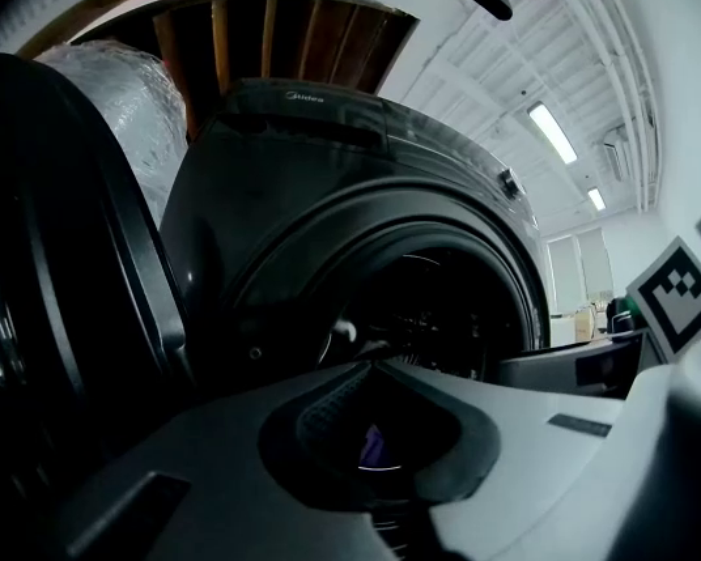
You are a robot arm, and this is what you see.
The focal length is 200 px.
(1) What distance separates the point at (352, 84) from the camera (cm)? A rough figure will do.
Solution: Approximately 123 centimetres
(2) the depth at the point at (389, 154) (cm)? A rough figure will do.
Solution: Approximately 18 centimetres
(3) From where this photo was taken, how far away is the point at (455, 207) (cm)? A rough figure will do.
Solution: Approximately 21 centimetres
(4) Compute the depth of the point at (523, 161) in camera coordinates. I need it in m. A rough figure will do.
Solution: Approximately 1.92 metres
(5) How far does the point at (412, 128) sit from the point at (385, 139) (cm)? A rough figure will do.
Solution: Approximately 6 centimetres
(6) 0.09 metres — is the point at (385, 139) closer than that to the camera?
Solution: No
